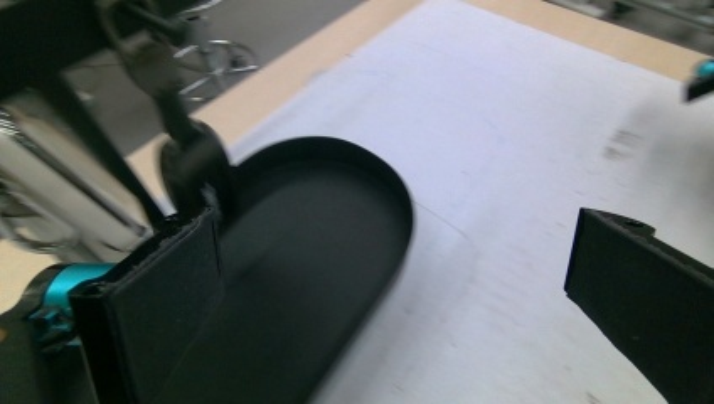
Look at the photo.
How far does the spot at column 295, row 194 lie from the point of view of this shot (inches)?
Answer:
about 12.1 inches
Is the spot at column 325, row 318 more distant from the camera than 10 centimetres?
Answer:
yes
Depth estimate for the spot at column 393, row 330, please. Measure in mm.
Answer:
about 246 millimetres
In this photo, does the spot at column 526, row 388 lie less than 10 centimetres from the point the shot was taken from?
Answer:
no
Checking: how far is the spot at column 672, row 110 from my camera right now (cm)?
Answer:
about 37.5 centimetres
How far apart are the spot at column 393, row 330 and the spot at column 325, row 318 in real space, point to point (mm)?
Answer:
about 46 millimetres
